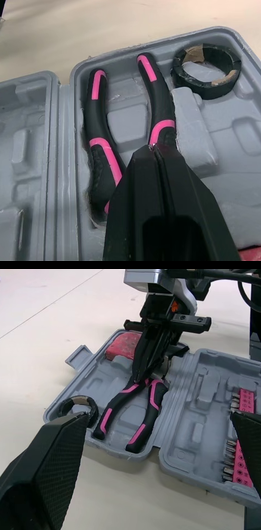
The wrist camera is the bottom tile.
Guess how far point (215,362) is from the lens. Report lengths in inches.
That's 11.7 in.
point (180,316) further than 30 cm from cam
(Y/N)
N
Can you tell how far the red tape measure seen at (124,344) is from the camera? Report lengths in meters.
I'd say 0.308 m.
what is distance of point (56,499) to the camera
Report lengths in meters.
The depth is 0.070 m.
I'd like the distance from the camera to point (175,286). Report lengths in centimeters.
Roughly 21.8 cm from the viewpoint.
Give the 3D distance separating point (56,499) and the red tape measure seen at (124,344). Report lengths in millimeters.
About 263 mm, straight-line.
